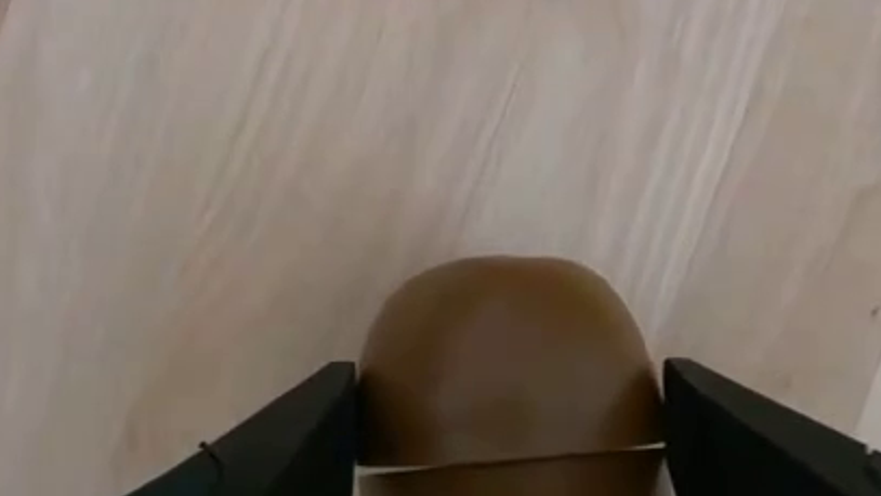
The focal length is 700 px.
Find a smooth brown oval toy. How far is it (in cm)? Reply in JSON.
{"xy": [505, 442], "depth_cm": 8.6}
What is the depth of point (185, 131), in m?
0.101
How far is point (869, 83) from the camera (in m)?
0.108
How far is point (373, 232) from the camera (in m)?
0.105
